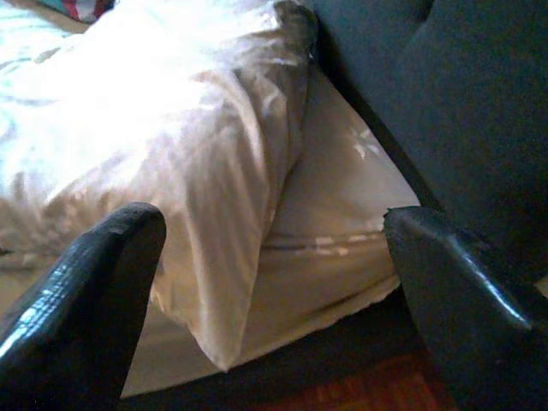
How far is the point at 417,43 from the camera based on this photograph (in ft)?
1.373

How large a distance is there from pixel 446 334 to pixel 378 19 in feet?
1.664

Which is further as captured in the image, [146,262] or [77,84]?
[77,84]

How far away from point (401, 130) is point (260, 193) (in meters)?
0.267

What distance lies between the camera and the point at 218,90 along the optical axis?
374 millimetres

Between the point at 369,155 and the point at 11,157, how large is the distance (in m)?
0.441

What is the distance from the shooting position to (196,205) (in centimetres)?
28.5

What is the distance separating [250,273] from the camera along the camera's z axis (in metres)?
0.305

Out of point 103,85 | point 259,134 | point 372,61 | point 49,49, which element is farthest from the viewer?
point 49,49

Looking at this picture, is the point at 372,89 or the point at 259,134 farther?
the point at 372,89

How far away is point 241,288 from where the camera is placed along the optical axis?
295mm

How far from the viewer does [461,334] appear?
0.069 m

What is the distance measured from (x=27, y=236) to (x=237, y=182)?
20.9 centimetres

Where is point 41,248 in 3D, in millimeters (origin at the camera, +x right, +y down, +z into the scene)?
(-233, 46, 346)

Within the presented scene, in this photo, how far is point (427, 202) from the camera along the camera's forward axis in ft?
1.552

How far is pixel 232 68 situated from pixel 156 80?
3.58 inches

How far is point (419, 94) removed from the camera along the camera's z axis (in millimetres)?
434

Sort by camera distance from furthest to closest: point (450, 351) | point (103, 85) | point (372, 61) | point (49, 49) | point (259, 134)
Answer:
point (49, 49) → point (372, 61) → point (103, 85) → point (259, 134) → point (450, 351)

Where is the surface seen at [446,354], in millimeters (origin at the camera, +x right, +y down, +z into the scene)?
(38, 33, 75)

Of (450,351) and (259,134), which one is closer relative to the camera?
(450,351)

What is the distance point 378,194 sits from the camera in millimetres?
468

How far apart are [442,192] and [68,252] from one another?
451 mm

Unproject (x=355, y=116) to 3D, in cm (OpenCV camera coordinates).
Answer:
(13.8, -14.5, 58.3)
